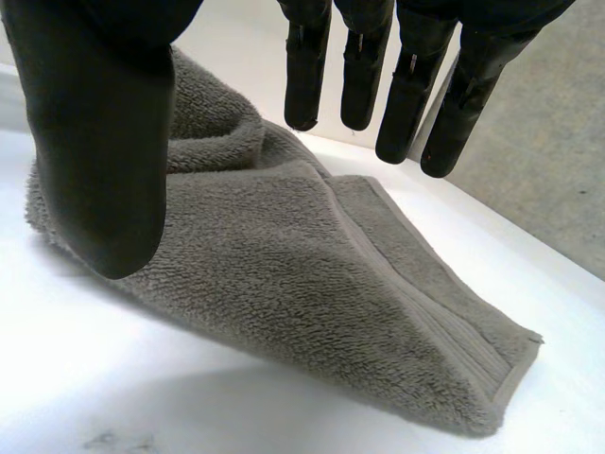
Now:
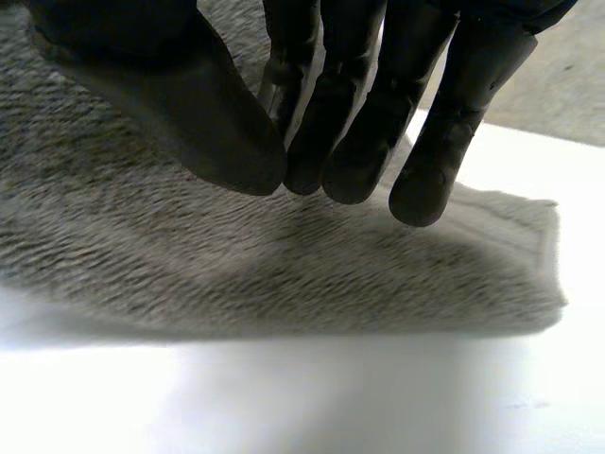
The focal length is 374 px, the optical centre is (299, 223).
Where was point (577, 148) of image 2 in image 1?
[566, 267]
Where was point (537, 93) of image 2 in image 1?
[549, 204]
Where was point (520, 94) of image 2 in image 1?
[534, 199]
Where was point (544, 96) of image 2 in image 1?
[554, 209]
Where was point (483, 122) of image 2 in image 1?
[495, 212]
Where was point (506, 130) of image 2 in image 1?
[512, 227]
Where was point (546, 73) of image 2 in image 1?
[562, 189]
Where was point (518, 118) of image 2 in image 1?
[526, 220]
